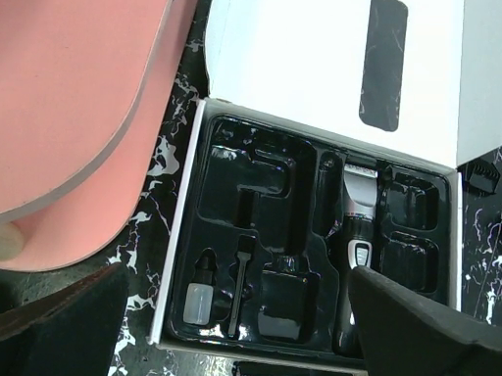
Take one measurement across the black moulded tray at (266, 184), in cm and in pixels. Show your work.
Real size: about 19.2 cm
Edge pixels: (295, 356), (337, 147)
Size in pixels = sqrt((337 - 295)^2 + (356 - 147)^2) = 213 px
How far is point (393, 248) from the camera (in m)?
0.372
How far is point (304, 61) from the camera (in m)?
0.358
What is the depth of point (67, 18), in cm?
17.1
